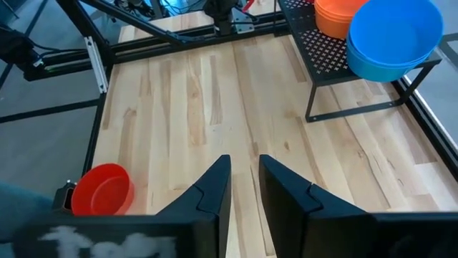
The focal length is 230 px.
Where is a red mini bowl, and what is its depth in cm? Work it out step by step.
Position in the image: (102, 197)
Edge pixels: (74, 189), (133, 189)
Apparent span = 133 - 74 = 59 px
True span ~ 12.0 cm
Depth = focal length * true span / apparent span = 230 * 12.0 / 59 = 46.8 cm
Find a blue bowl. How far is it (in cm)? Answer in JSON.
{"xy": [396, 27], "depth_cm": 39.0}
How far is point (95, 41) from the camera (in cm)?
63.9
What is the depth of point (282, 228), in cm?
7.9
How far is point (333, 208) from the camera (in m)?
0.062
